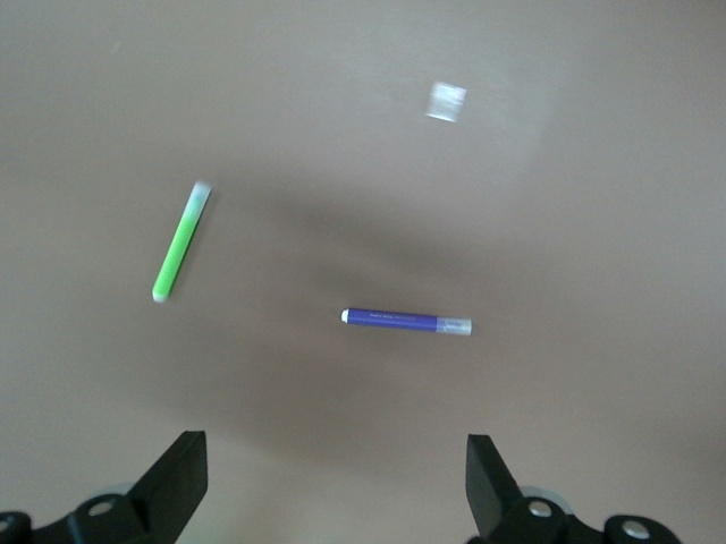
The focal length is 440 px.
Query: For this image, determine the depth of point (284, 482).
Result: 53.4 centimetres
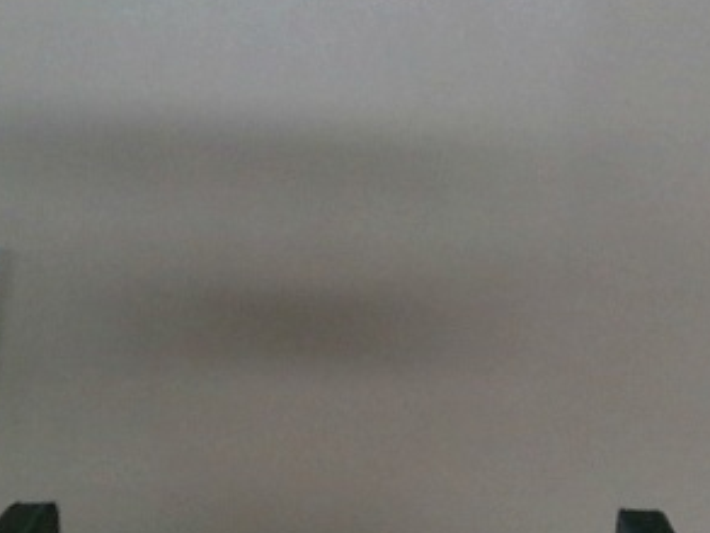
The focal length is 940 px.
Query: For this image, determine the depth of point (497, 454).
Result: 51.0 centimetres
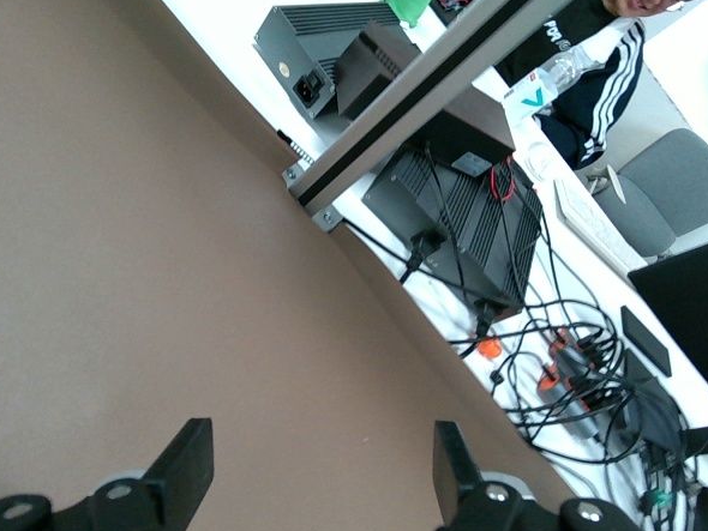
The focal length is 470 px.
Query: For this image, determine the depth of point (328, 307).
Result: 44.7 centimetres
